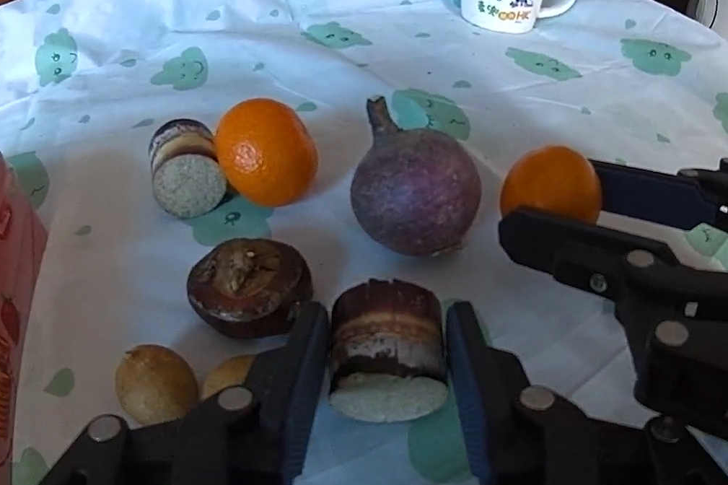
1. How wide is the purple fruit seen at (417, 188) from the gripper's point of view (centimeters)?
4.5 cm wide.
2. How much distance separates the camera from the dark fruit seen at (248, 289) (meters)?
Around 0.131 m.
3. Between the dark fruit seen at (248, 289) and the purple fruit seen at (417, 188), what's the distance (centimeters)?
6.3 cm
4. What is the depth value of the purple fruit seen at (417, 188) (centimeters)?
Estimated at 14.6 cm.
